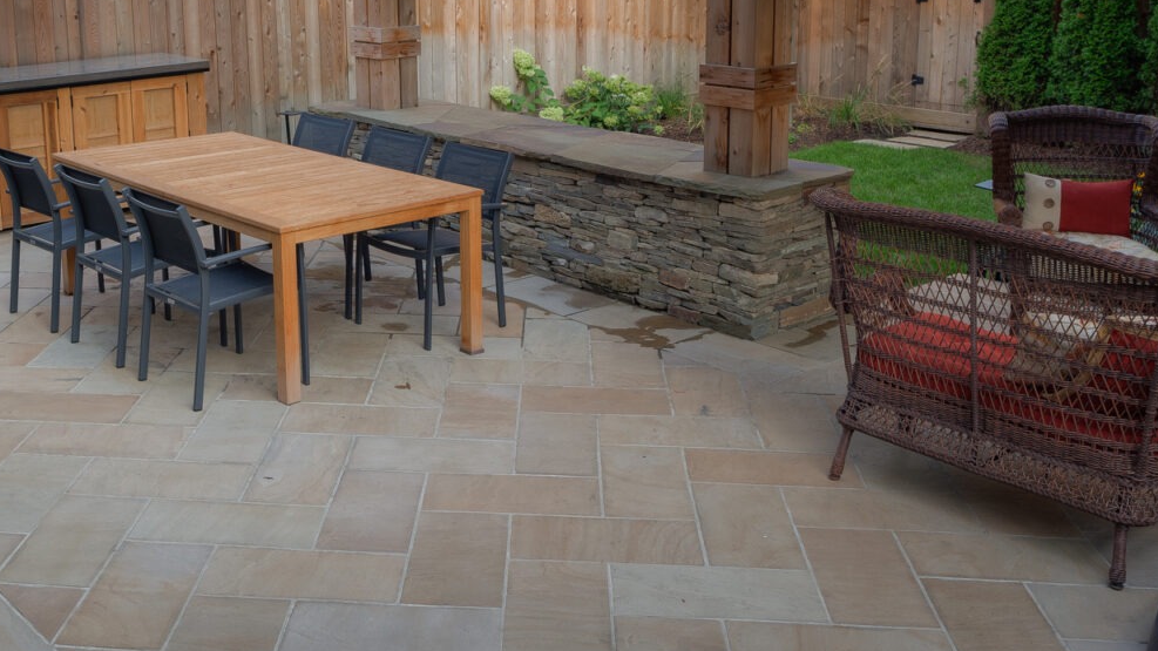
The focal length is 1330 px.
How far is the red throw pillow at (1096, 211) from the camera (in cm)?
538.3
